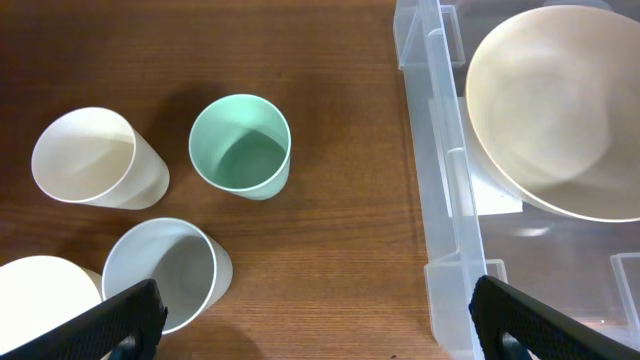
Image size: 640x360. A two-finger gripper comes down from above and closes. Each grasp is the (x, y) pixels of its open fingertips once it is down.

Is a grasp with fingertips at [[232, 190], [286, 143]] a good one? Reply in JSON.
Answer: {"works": false, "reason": "too_narrow"}

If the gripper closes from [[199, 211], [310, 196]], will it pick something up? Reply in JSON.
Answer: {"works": false, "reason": "slips"}

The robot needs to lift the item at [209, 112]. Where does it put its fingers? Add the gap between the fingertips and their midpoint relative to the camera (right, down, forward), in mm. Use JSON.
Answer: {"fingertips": [[223, 198], [298, 148]], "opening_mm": 90, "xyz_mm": [-60, -8, 325]}

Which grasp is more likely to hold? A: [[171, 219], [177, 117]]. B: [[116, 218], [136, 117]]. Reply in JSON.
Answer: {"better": "B", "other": "slips"}

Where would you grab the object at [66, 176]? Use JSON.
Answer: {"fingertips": [[78, 213], [139, 120]]}

